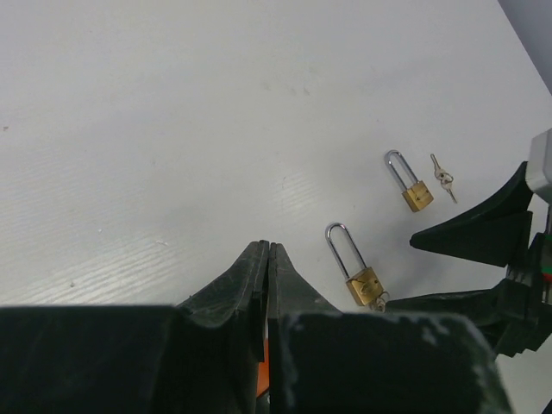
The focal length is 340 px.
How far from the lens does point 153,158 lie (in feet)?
0.92

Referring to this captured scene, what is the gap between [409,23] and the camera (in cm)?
46.6

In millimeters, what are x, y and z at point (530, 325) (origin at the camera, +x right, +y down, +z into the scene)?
(131, 60, 175)

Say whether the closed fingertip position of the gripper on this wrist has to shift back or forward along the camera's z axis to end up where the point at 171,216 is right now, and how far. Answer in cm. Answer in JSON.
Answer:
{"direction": "forward", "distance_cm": 12.5}

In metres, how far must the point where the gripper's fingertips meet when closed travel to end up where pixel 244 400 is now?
0.08

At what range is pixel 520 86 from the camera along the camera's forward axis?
0.54 meters

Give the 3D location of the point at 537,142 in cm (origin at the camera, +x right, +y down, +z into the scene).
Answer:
(13.5, -3.5, 17.5)

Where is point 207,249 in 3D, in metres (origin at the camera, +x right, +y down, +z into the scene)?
(-0.060, 0.033, 0.280)

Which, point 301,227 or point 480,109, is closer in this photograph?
point 301,227

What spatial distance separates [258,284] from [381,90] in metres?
0.38

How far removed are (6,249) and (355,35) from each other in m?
0.42

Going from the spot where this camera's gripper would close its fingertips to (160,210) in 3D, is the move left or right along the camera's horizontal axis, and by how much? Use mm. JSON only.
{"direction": "left", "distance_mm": 92}

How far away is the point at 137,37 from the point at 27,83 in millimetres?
99

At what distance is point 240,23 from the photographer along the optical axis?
13.81 inches

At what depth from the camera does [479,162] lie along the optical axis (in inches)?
17.67

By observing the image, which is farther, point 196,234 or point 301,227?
point 301,227

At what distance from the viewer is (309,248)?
0.32 metres

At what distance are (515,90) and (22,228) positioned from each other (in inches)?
26.11

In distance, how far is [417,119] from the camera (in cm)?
42.1

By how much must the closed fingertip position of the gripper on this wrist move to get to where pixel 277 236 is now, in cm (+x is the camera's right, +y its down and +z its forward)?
(0.2, 0.8, 15.7)

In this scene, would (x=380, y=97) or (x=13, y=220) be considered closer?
(x=13, y=220)

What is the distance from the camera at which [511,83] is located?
53.3 cm

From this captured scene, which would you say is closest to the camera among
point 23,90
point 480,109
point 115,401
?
point 115,401

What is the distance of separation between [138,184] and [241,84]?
14.3 centimetres

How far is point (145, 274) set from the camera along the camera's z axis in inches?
10.11

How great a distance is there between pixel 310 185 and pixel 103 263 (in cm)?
19.3

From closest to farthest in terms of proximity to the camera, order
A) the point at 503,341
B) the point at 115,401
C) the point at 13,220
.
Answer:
the point at 115,401, the point at 503,341, the point at 13,220
